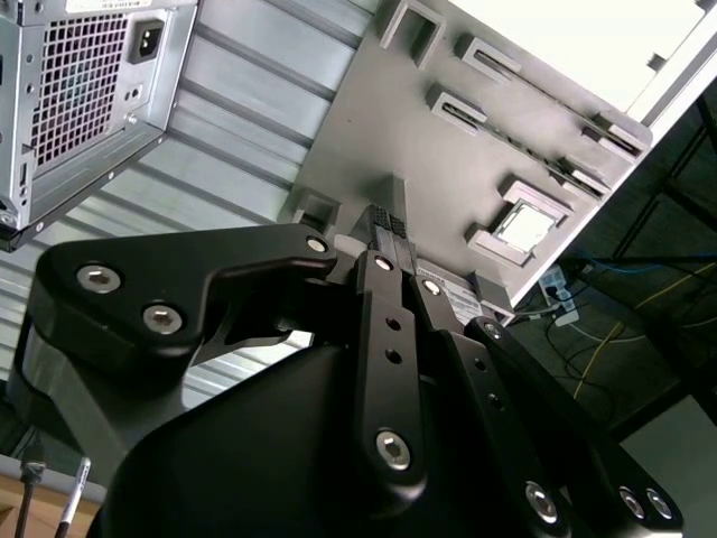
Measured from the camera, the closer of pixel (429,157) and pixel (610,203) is pixel (429,157).
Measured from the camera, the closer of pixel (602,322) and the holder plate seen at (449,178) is the holder plate seen at (449,178).
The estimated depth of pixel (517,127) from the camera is thirty-two centimetres.
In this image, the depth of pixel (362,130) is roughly thirty-two centimetres.
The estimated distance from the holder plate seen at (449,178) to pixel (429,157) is two centimetres.
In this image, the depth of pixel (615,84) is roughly thirty centimetres.
